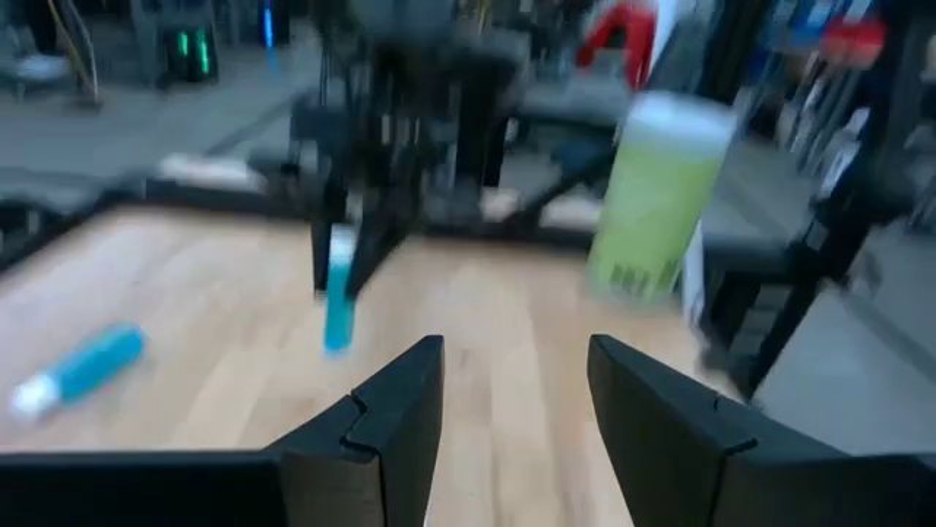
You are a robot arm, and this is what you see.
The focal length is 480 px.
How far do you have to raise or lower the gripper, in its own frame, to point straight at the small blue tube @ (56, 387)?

Down by 144 millimeters

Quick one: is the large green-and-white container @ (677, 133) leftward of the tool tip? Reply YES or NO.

NO

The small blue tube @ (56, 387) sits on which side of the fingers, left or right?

Left

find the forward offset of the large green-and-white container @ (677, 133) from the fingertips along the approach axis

382 millimeters

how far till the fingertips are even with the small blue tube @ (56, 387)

196 millimeters

